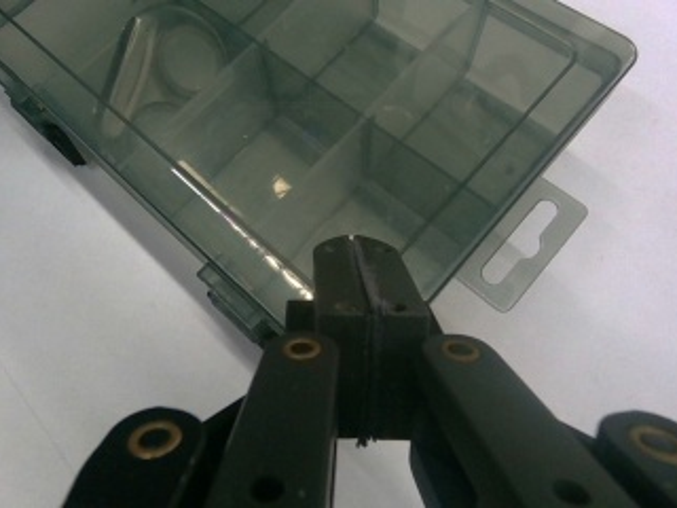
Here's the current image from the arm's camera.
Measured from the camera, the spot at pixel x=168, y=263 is 6.9 inches away.
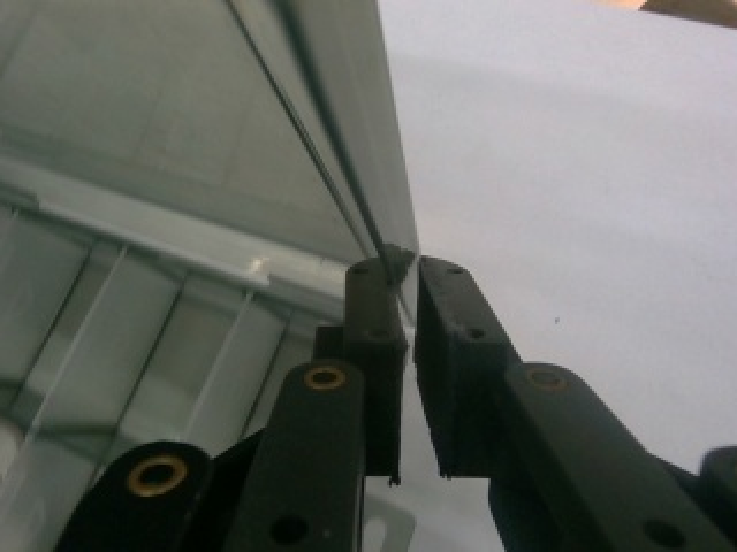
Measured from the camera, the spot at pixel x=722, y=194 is 7.4 inches away.
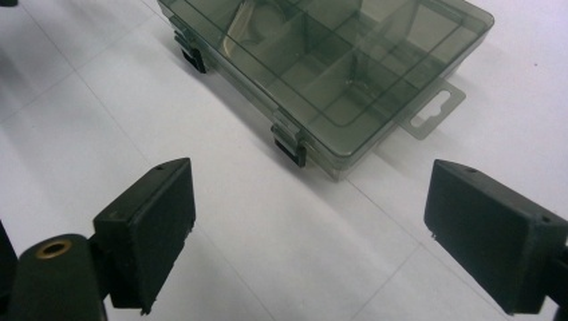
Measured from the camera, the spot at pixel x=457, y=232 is 3.3 inches away.
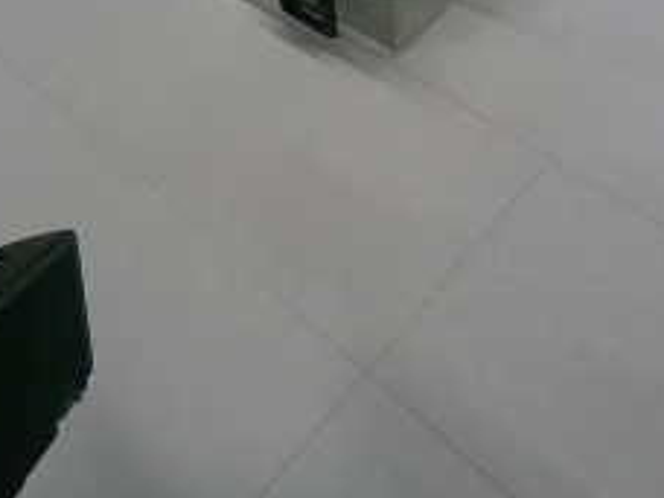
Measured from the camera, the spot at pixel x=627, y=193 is 7.8 inches away.
